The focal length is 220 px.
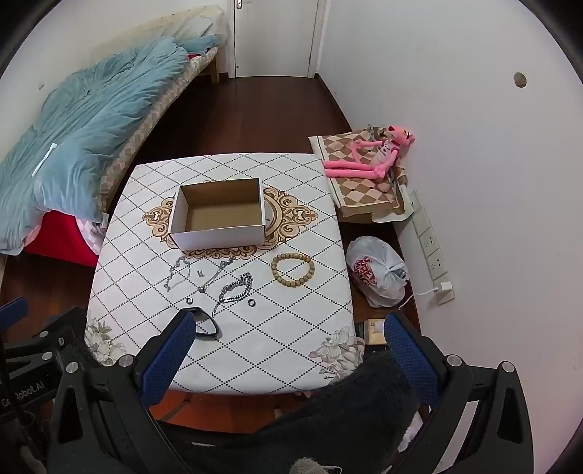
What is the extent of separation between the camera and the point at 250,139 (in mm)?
1318

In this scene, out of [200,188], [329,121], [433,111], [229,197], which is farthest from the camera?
[329,121]

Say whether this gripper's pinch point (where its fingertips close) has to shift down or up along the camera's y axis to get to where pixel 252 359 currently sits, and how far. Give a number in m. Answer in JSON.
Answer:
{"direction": "down", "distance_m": 0.155}

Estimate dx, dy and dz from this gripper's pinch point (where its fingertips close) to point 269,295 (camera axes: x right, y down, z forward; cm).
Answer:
(-3.9, 5.1, 27.7)

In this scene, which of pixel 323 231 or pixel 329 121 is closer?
pixel 323 231

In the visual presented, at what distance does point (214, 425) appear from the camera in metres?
0.590

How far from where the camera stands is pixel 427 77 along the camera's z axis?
1.735ft

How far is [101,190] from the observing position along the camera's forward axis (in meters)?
0.514

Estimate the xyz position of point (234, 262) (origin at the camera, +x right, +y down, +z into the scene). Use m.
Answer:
(-0.108, 0.029, 0.431)

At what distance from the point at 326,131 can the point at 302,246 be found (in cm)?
130.3

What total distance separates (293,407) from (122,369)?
2.636 feet

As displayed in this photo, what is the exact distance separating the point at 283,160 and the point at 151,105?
73.5 centimetres

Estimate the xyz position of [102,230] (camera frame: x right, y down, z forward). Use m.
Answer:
(-0.579, -0.052, 0.514)

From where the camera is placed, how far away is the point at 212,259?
43.0 centimetres

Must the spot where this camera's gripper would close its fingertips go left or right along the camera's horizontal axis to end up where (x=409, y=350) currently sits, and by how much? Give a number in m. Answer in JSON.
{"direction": "right", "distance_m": 0.051}

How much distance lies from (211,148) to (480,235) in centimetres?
142.2

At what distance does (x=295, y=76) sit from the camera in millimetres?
1968

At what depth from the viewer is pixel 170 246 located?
17.11 inches

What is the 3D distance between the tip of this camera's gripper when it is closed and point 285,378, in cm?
27.7

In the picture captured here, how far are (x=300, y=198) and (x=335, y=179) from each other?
436 millimetres

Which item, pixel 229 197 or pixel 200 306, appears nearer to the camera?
pixel 200 306

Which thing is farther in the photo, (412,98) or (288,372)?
(412,98)

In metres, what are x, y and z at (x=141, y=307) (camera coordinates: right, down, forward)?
(-0.294, 0.119, 0.365)

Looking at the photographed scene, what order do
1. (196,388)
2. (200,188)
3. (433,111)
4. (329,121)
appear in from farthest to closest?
1. (329,121)
2. (433,111)
3. (200,188)
4. (196,388)

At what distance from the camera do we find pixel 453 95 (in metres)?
0.445

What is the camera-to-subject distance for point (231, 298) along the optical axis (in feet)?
1.296

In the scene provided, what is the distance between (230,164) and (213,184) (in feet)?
0.493
